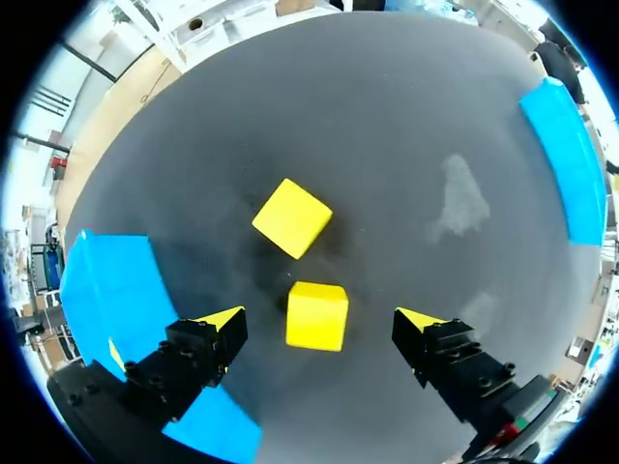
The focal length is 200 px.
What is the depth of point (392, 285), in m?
0.126
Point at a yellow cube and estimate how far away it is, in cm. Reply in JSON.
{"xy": [293, 217], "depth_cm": 10.0}
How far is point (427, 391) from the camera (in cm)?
12.3
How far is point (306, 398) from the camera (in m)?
0.126
